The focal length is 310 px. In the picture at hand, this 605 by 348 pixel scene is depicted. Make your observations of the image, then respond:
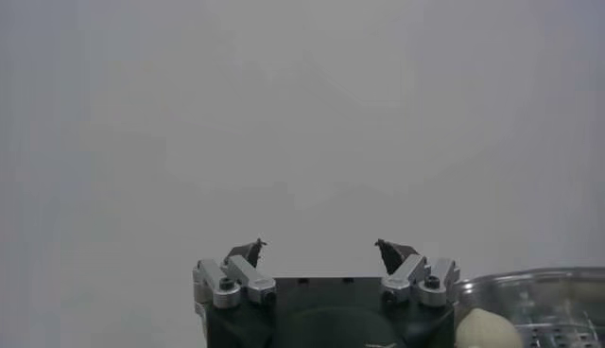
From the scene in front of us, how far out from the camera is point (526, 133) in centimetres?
63.3

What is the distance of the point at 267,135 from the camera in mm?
573

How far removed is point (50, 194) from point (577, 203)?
1.04m

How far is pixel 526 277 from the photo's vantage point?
43.4 cm

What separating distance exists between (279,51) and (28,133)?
456 mm

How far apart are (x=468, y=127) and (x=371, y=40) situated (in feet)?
0.84

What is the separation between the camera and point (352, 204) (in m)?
0.59

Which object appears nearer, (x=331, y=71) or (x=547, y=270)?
(x=547, y=270)

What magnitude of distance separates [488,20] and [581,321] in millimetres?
544

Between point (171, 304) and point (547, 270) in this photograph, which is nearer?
point (547, 270)

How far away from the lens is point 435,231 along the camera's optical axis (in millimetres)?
612

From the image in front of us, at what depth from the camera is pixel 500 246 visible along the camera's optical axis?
0.64 meters

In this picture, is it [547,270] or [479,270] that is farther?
[479,270]

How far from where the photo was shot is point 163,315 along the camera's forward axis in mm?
571

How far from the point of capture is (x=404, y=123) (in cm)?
60.1

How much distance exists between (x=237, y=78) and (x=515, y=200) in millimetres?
605

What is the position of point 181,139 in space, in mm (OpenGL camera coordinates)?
(-216, 71, -558)

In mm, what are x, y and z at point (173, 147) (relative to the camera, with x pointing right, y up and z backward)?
(-231, 56, -556)

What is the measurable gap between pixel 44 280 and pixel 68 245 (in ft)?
0.25

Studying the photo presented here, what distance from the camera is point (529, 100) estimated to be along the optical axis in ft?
2.07

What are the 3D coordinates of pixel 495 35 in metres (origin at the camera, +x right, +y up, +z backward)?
(0.391, 0.290, -0.626)
